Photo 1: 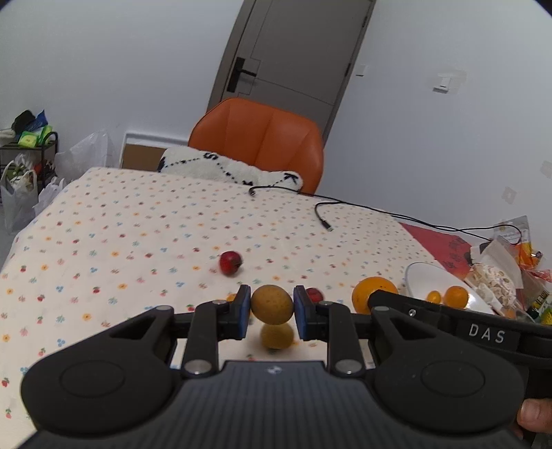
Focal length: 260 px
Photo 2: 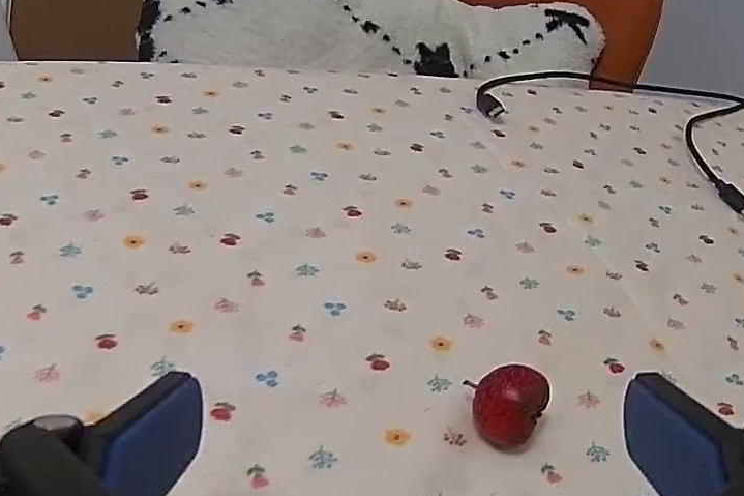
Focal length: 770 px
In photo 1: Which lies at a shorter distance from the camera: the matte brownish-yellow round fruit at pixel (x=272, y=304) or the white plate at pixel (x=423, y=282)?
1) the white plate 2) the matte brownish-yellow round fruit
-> 2
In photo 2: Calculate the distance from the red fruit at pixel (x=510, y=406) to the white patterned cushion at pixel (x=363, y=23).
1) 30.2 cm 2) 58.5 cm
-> 2
